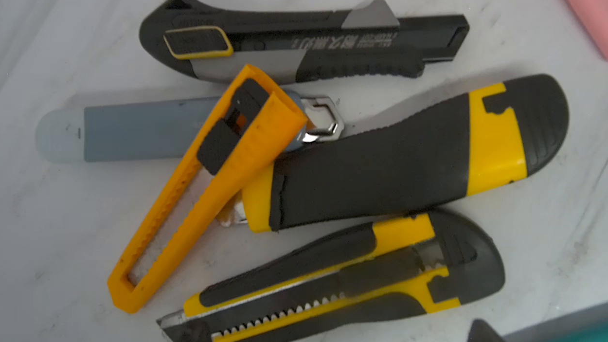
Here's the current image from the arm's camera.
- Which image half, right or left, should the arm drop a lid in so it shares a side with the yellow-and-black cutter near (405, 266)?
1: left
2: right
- 2
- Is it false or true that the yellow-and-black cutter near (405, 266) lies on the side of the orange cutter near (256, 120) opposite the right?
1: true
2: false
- 2
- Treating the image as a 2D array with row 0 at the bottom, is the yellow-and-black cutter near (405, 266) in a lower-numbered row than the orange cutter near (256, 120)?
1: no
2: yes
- 2
